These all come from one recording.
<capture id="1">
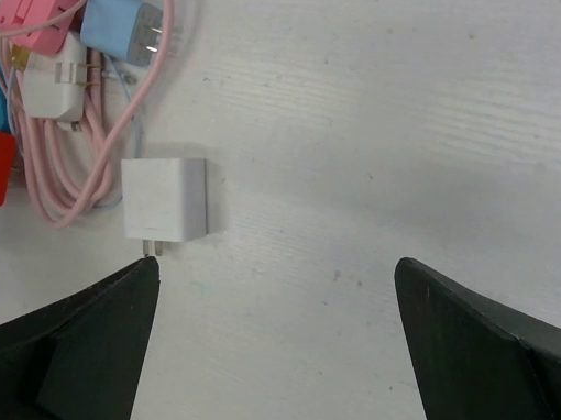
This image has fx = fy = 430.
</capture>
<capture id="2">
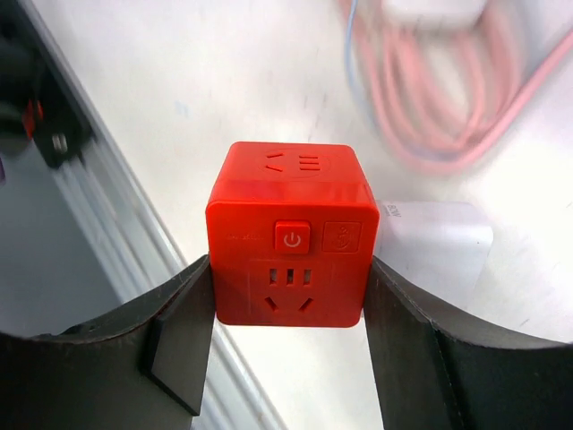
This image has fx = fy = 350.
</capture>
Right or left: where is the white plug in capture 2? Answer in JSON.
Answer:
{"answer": "right"}
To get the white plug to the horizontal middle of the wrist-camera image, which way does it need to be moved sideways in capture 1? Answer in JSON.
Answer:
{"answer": "right"}
